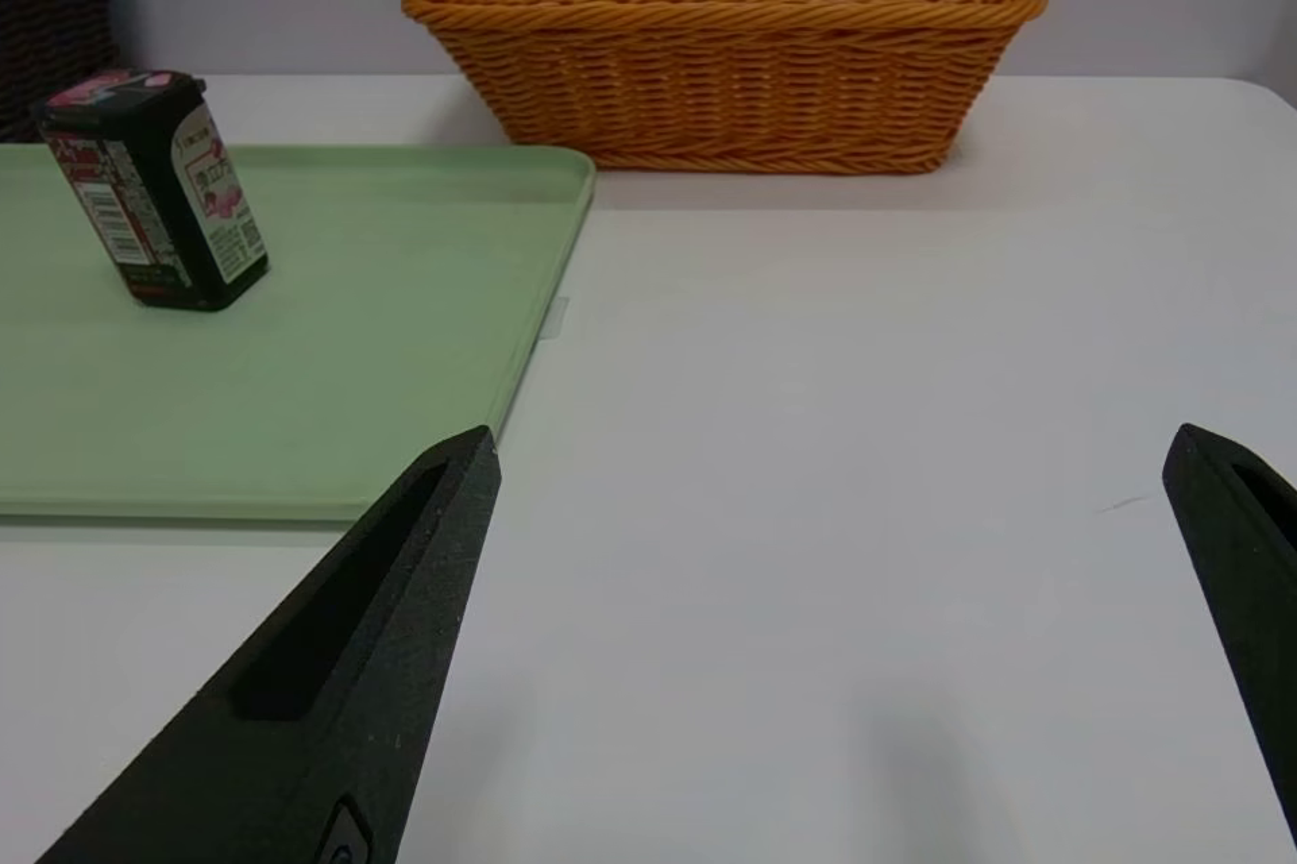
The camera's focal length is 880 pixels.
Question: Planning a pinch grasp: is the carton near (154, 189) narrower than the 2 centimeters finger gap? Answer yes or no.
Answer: no

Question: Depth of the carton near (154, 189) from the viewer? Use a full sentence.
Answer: The range from the camera to the carton near (154, 189) is 31.6 centimeters.

